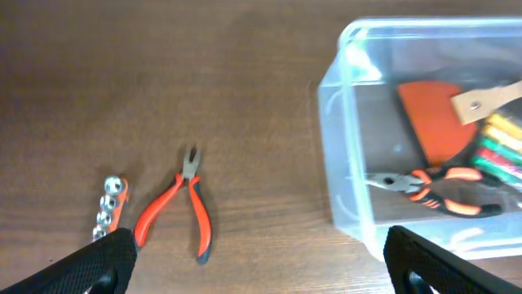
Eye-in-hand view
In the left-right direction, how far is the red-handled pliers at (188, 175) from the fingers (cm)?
left 7.2 cm
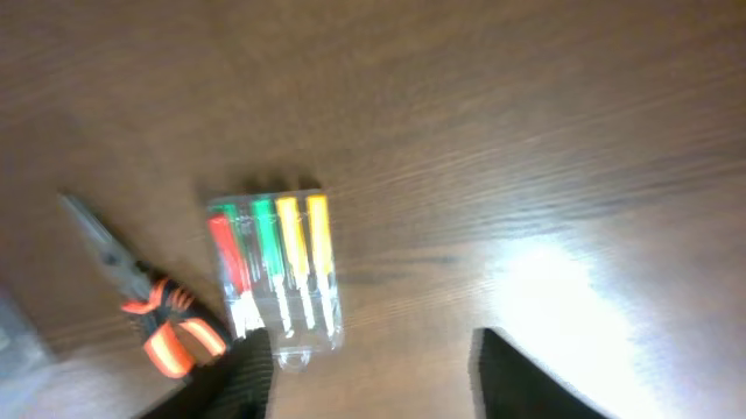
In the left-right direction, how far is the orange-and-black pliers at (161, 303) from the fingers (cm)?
left 14.1 cm
